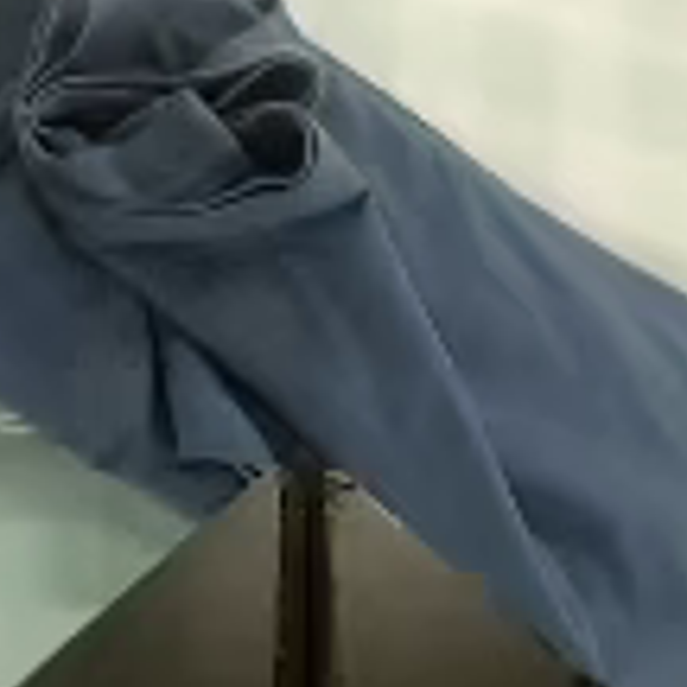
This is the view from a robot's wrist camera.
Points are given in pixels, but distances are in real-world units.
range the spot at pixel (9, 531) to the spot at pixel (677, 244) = 30.7 centimeters
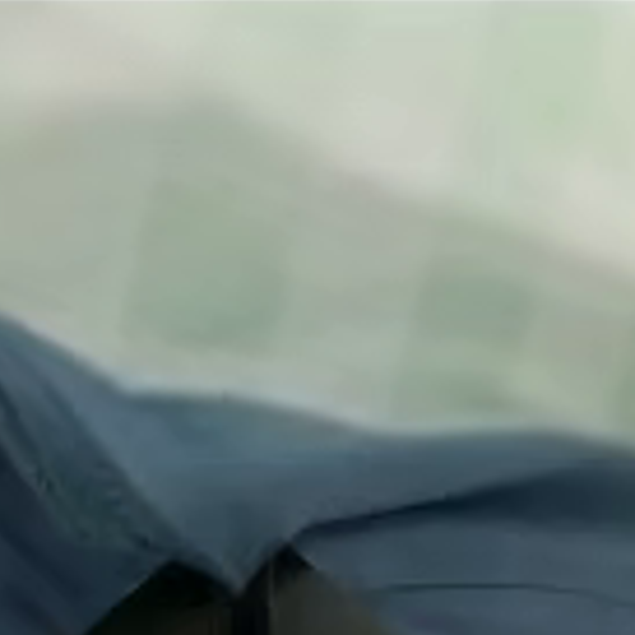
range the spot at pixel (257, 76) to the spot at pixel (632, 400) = 15.3 centimeters
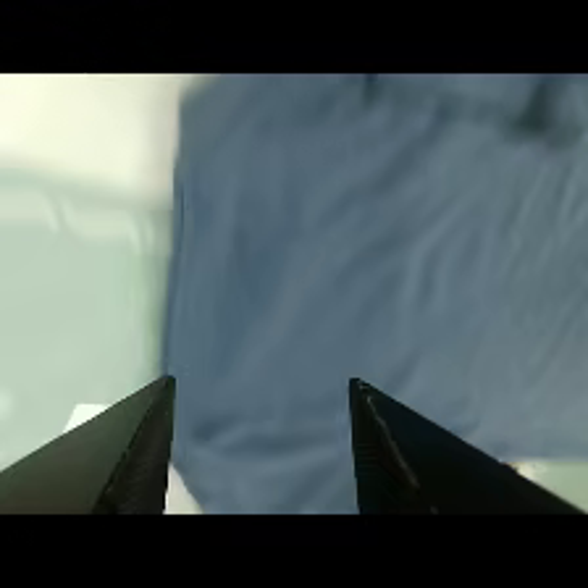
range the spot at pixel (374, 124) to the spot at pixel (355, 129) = 1.2 centimeters
